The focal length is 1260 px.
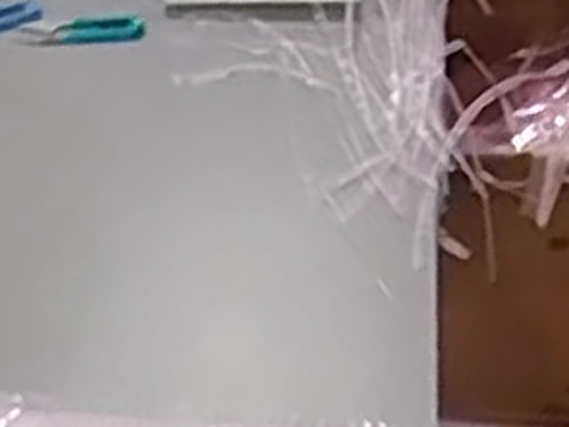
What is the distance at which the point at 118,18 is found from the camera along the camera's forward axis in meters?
1.000

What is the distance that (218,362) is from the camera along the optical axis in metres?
0.840

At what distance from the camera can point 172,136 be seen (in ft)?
3.107

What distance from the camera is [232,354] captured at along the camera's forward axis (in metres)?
0.841

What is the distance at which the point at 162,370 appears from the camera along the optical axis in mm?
843

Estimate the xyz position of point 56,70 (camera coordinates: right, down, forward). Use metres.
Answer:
(-0.178, -0.112, 0.989)

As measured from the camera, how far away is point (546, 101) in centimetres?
128.7

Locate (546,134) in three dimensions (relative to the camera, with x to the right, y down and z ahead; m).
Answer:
(0.257, -0.077, 1.228)

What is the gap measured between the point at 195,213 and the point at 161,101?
0.104 metres

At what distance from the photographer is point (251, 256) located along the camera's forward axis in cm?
88.2

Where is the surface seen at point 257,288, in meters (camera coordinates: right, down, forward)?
(-0.018, 0.051, 0.866)

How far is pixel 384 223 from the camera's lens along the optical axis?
33.82 inches

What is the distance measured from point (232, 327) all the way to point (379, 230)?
0.387ft

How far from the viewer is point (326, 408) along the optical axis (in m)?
0.785

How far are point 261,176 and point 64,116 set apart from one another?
16.9cm
